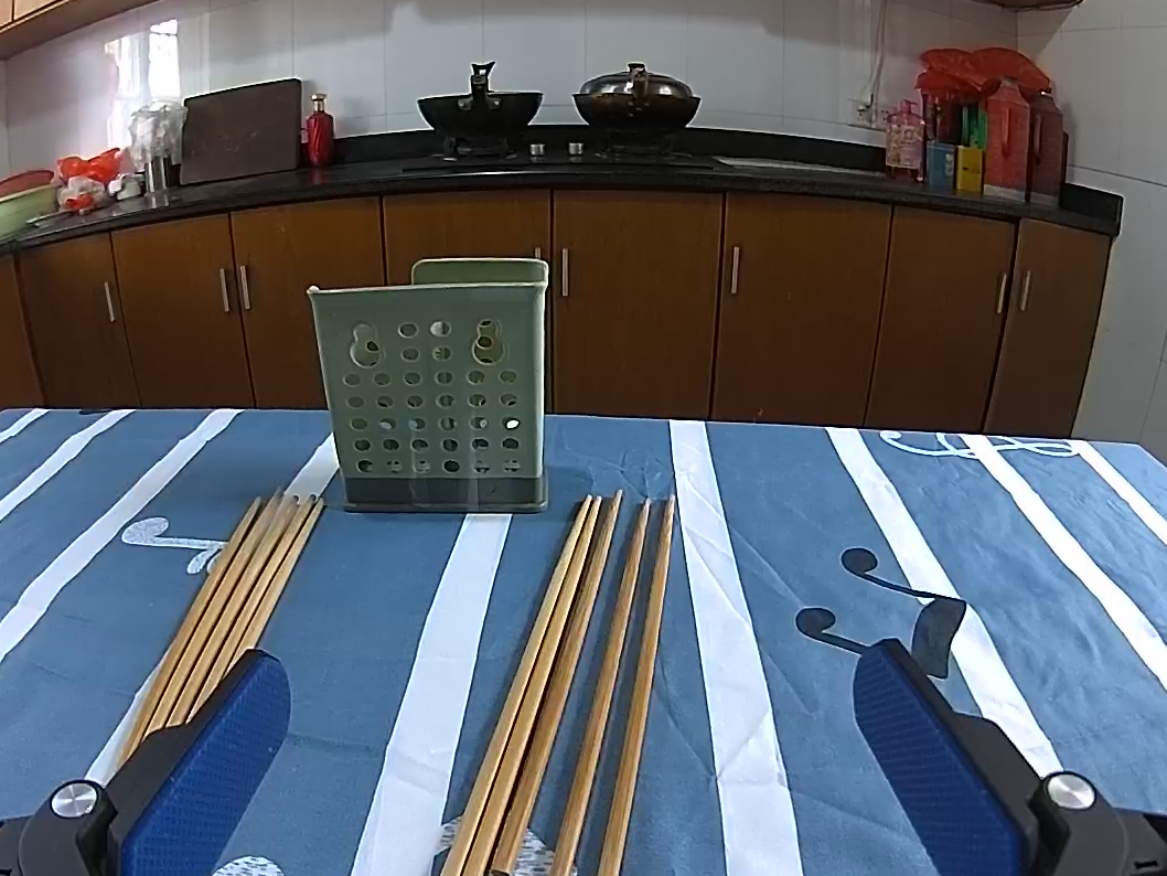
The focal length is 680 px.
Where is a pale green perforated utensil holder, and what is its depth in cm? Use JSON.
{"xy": [428, 392], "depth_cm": 38.5}
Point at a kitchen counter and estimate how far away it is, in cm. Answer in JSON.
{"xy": [685, 177], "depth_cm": 139.7}
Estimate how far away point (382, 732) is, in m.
0.264
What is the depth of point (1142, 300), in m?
1.318
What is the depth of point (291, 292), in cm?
149.2
